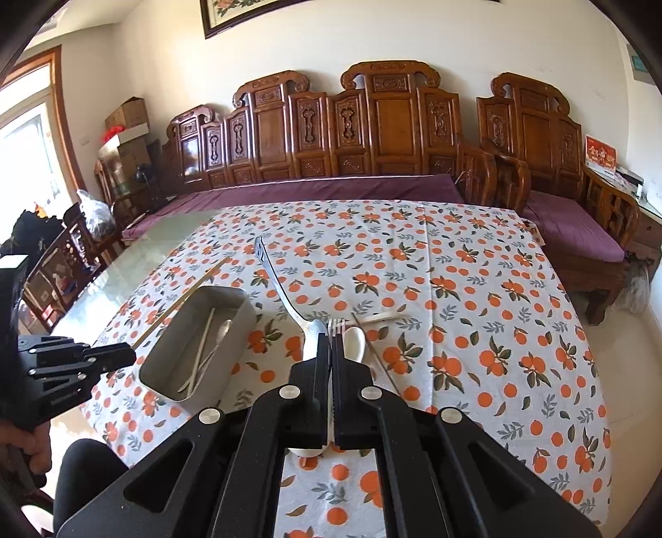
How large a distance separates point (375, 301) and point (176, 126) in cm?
201.4

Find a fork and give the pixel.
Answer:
(336, 325)

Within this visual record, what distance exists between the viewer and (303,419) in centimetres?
7.0

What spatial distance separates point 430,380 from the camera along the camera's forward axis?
0.287 metres

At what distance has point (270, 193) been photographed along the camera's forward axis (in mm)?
1249

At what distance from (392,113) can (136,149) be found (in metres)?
1.912

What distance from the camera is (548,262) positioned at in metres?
0.409

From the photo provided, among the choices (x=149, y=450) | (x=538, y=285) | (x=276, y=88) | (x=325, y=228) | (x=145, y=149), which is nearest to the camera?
(x=149, y=450)

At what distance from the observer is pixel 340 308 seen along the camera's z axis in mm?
408

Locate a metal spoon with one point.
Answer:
(281, 290)

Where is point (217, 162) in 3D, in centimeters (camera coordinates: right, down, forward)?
(-76.5, -79.9, 149.8)

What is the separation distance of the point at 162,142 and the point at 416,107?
76.30 inches

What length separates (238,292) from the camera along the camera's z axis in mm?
399

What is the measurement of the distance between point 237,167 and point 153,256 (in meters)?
1.029

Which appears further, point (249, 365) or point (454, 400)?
point (249, 365)

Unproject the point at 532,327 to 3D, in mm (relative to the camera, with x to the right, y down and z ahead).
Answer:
(324, 76, 308)

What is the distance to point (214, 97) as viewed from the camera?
1.283 meters

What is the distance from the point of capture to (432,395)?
0.890 feet

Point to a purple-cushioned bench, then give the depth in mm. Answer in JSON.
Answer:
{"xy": [331, 186], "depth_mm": 1173}

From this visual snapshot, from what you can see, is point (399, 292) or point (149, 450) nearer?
point (149, 450)
